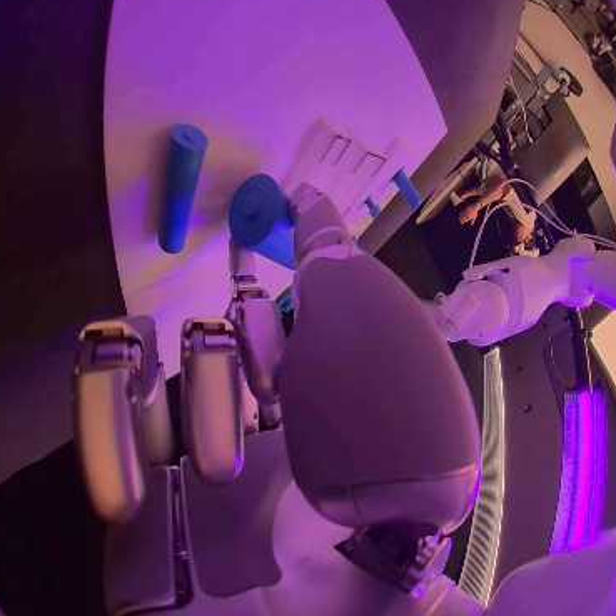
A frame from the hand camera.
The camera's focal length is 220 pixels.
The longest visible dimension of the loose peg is 4.8 centimetres.
